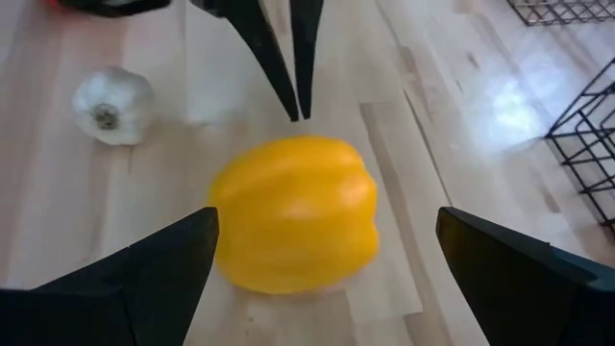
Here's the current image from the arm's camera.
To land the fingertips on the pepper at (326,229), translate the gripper 0 centimetres left, 1 centimetre down and 2 centimetres forward.
